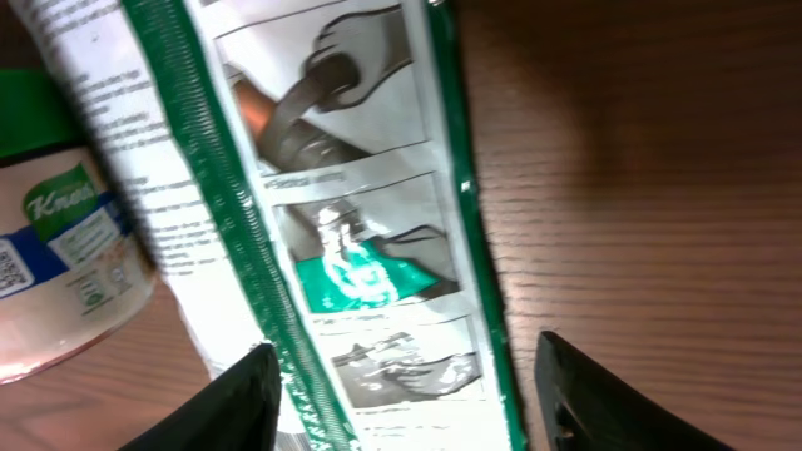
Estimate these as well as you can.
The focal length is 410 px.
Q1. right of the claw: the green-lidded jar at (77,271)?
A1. Nope

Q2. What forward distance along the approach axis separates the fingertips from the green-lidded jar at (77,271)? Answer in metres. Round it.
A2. 0.03m

